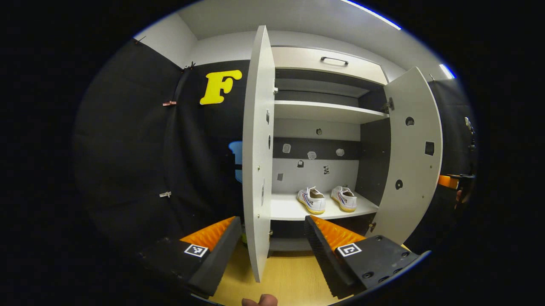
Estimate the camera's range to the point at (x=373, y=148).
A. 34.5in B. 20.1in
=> B
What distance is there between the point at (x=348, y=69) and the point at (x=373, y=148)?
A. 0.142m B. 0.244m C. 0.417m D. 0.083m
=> C
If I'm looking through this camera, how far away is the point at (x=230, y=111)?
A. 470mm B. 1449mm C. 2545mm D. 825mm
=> D
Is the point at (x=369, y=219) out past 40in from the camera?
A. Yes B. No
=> B
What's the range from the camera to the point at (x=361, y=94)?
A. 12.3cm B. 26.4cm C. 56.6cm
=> C
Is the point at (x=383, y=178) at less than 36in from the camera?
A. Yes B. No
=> A
